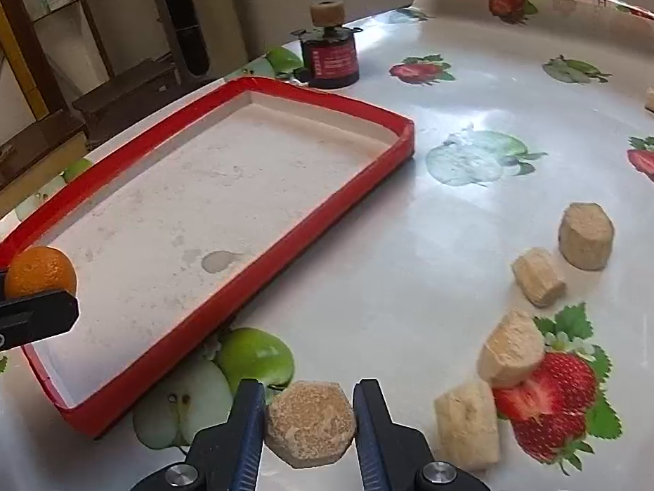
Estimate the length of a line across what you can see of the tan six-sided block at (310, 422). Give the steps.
True span: about 2.4 cm
Edge pixels: (310, 381), (310, 468)
Span in the image = 468 - 381 = 87 px
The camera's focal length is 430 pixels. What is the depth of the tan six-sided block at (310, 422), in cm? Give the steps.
Depth = focal length * true span / span in the image = 430 * 2.4 / 87 = 11.9 cm
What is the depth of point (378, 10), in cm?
144.7
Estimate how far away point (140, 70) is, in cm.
149.0
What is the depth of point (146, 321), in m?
0.253
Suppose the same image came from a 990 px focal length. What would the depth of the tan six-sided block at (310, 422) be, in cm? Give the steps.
Depth = focal length * true span / span in the image = 990 * 2.4 / 87 = 27.3 cm
